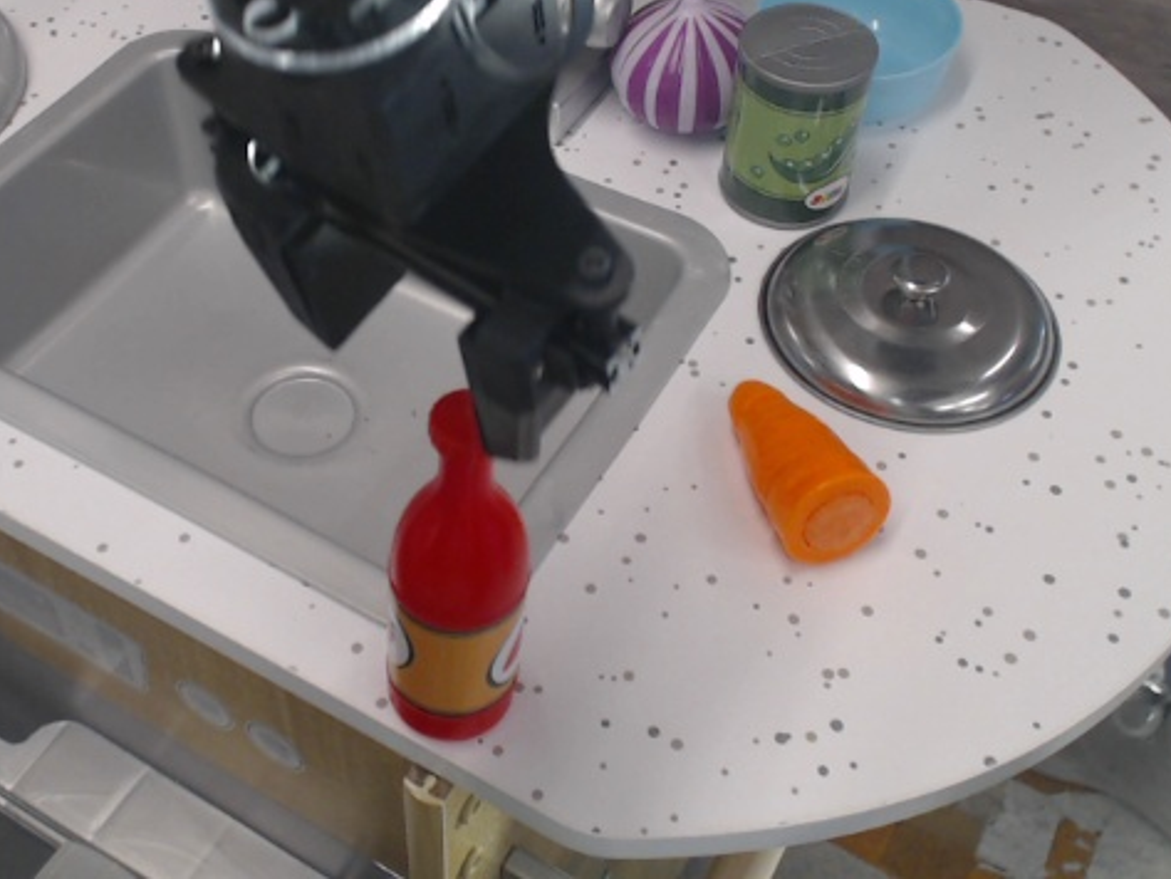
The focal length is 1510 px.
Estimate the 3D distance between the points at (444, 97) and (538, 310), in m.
0.040
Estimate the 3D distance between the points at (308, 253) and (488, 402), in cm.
5.5
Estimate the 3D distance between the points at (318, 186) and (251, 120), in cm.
2.1
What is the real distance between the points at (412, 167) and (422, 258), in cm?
3.3
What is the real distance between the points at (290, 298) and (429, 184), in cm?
7.3
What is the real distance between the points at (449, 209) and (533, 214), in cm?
1.5
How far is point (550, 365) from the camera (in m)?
0.267
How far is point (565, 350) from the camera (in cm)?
26.3
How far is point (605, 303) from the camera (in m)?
0.243
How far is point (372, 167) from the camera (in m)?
0.244
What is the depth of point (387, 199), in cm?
25.0
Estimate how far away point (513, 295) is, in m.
0.259
